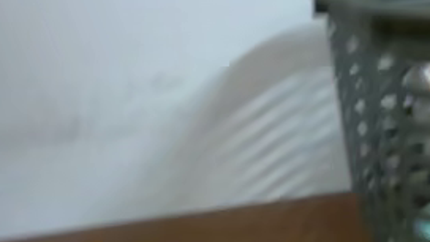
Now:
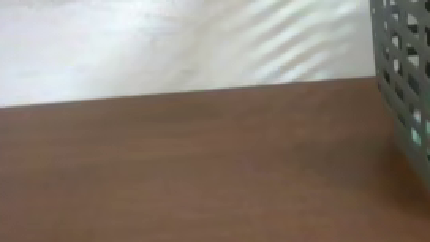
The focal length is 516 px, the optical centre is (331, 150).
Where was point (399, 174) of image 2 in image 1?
out of view
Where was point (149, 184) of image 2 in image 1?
out of view
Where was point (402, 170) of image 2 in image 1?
out of view
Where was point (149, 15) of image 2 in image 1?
[145, 148]
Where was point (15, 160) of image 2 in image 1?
out of view
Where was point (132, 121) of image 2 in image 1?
out of view
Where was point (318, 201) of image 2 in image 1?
out of view
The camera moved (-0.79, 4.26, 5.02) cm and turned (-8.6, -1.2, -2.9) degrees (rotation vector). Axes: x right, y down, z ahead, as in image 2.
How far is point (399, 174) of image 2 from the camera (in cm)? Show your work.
Same point in image 1: out of view, so can't triangulate
Depth ≈ 45.4 cm
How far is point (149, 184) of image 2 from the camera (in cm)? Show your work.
Same point in image 1: out of view, so can't triangulate
Depth ≈ 44.7 cm
